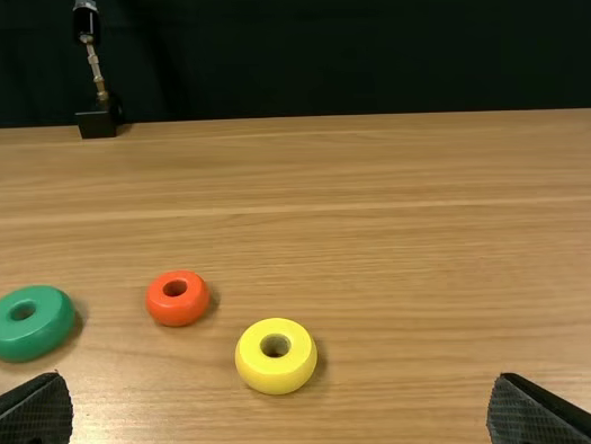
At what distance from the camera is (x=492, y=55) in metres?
0.629

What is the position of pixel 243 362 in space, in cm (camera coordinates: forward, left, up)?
(24.9, 3.0, -8.1)

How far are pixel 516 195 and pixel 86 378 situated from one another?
1.320 ft

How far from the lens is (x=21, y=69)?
614mm

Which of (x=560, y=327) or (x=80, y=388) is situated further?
(x=560, y=327)

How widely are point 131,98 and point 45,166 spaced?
197 mm

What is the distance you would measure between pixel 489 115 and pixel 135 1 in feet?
1.628

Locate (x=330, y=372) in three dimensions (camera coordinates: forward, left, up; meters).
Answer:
(0.265, -0.021, -0.092)

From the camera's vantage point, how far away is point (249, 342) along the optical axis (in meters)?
0.260

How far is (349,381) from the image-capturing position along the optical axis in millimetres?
260

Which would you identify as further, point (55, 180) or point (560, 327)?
point (55, 180)

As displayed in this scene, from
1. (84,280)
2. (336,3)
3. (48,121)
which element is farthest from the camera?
(48,121)

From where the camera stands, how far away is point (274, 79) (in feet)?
2.100

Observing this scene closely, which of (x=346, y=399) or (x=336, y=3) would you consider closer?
(x=346, y=399)

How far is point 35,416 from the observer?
0.261ft

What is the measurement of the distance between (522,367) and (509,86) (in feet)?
1.672

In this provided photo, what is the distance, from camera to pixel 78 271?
13.60 inches

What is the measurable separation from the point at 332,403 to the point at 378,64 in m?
0.515

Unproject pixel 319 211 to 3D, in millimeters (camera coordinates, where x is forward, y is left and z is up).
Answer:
(413, -22, 10)

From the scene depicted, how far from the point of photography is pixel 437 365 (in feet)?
0.883

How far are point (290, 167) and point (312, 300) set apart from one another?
0.206m

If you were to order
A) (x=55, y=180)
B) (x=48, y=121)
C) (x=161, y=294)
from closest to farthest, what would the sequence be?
(x=161, y=294) < (x=55, y=180) < (x=48, y=121)

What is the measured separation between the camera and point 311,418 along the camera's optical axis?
0.787 ft
